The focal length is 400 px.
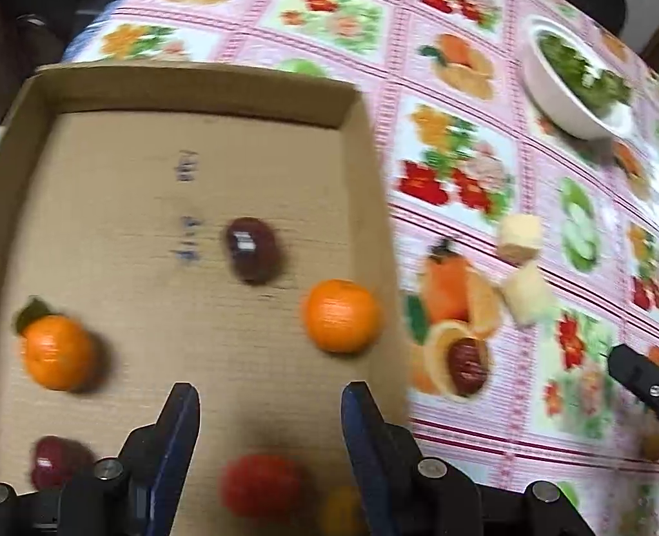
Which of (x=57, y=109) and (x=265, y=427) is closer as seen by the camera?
(x=265, y=427)

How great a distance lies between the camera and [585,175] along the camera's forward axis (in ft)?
1.034

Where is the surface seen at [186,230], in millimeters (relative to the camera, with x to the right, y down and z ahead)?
(-74, -20, 198)

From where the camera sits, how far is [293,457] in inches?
6.75

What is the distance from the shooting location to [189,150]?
8.52 inches

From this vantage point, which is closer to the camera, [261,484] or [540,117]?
[261,484]

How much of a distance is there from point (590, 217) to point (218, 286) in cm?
31.2

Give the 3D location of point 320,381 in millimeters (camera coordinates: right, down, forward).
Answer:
(-4, 55, 189)

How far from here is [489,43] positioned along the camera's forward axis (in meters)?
0.347

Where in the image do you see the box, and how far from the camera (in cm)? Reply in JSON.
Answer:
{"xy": [186, 80], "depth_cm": 20.5}

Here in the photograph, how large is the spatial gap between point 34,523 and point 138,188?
183 millimetres

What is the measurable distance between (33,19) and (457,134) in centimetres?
122.8

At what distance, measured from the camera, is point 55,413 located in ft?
0.480

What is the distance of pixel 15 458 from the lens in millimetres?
131

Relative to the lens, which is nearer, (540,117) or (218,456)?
(218,456)

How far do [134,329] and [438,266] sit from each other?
17.5cm

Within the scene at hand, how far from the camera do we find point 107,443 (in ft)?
0.490

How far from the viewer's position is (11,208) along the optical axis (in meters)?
0.167
